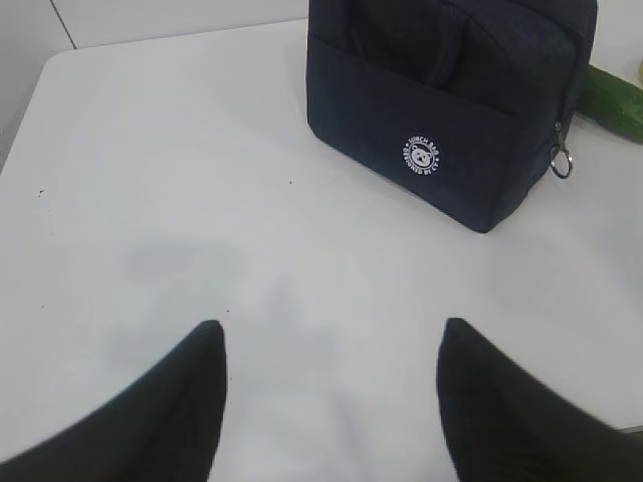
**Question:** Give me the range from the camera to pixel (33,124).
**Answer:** 54.6 centimetres

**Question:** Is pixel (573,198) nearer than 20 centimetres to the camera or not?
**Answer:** no

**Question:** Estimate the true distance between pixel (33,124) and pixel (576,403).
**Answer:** 57.8 centimetres

